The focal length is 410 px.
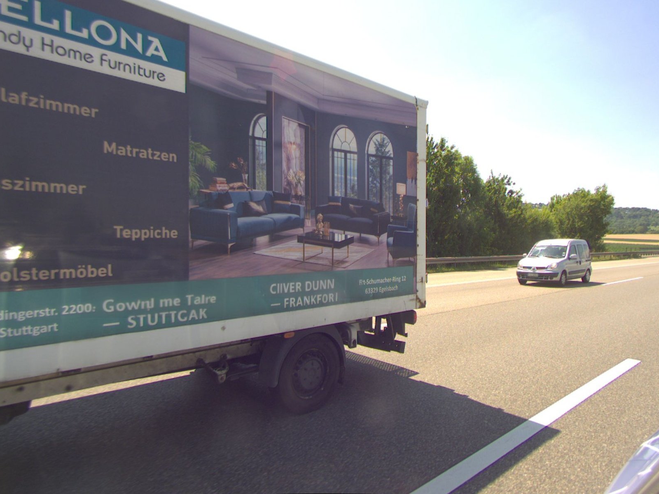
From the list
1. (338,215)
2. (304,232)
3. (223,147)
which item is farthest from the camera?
(338,215)

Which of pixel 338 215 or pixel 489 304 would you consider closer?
pixel 338 215

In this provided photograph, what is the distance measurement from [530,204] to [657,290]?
26.9 m

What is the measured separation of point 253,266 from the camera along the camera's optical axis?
3.09 m

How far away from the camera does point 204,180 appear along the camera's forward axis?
2835 millimetres

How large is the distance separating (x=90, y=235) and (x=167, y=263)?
1.56ft

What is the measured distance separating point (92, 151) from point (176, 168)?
0.51m

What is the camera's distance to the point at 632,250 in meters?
47.3

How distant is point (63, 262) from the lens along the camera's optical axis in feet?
7.56

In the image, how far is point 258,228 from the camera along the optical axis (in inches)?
124

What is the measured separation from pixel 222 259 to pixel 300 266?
70cm

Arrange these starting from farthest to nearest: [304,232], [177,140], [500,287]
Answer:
1. [500,287]
2. [304,232]
3. [177,140]

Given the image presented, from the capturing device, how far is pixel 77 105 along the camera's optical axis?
2.33 m

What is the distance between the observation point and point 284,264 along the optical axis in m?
3.29

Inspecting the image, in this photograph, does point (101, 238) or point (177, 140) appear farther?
point (177, 140)

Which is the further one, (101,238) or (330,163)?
(330,163)

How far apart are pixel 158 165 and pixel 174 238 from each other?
18.5 inches

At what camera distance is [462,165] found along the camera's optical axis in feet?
103

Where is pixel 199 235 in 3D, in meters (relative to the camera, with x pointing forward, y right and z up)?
(2.82, -0.90, 0.08)

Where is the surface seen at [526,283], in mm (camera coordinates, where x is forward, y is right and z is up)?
(15532, 7439, -1346)

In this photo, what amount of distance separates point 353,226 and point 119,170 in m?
2.02

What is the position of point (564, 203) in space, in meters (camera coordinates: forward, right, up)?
(52.36, 30.03, 5.32)

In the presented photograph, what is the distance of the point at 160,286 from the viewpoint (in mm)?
2632
